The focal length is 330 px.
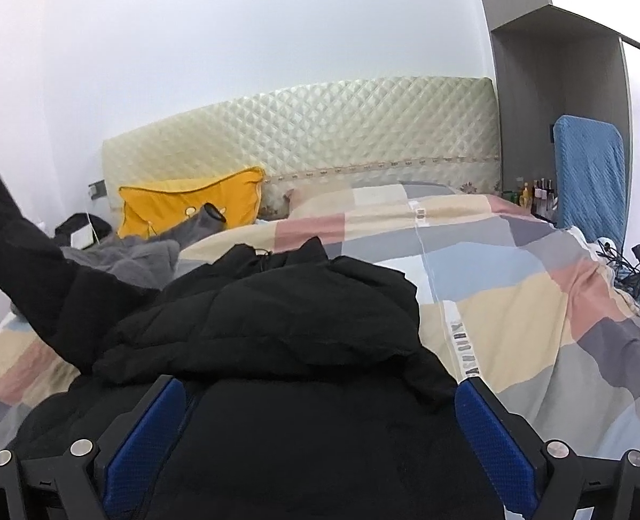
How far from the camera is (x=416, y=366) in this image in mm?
338

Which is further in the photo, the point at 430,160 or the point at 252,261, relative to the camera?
the point at 430,160

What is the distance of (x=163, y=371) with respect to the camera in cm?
35.0

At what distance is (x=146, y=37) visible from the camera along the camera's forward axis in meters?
1.127

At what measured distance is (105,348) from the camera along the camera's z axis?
41.2cm

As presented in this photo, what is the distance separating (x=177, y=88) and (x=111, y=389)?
4.356 ft

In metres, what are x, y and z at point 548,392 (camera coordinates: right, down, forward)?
(0.267, 0.148, 0.291)

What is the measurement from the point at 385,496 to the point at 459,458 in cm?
7.5

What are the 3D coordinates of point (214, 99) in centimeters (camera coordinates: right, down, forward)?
(-44.5, -69.5, 123.6)

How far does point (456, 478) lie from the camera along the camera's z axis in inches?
8.35

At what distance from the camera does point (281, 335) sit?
1.152ft

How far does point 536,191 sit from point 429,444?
1.334 metres

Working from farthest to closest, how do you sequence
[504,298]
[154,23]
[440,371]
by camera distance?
[154,23]
[504,298]
[440,371]

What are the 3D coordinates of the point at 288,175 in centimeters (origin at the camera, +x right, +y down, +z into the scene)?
(-12.3, -33.2, 124.9)

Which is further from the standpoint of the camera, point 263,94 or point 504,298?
point 263,94

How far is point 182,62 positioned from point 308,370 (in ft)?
4.724

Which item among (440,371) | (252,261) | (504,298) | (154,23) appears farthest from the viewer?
(154,23)

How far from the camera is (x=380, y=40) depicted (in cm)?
111.7

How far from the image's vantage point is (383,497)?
20.6 centimetres

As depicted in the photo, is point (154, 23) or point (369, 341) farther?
point (154, 23)

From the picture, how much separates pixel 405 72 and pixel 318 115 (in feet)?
1.361

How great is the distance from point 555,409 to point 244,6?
5.299ft

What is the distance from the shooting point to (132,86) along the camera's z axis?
1.218m
